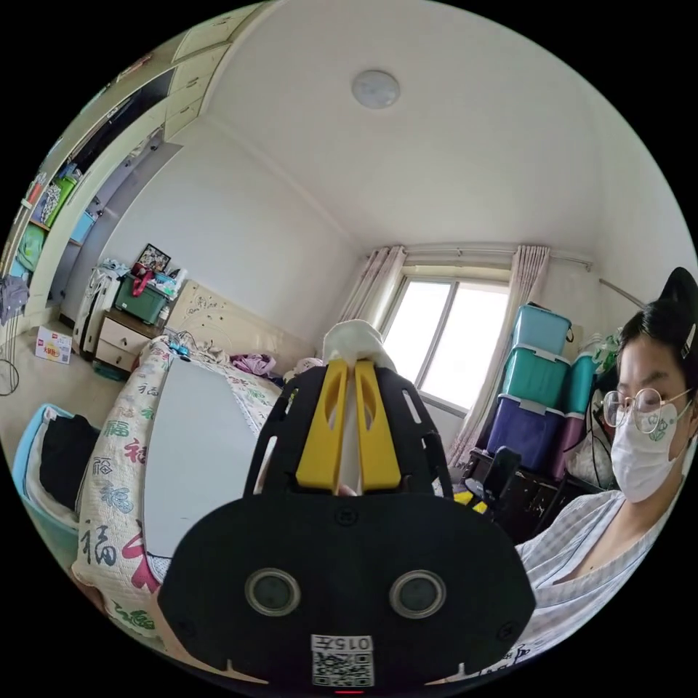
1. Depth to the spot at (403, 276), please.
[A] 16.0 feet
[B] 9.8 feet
B
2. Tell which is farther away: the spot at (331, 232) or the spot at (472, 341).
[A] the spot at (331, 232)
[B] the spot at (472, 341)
A
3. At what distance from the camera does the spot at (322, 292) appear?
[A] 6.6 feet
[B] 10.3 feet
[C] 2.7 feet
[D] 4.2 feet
B
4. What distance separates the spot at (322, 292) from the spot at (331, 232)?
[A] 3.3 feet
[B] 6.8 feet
A
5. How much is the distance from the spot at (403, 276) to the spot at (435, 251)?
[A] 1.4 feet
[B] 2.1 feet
B
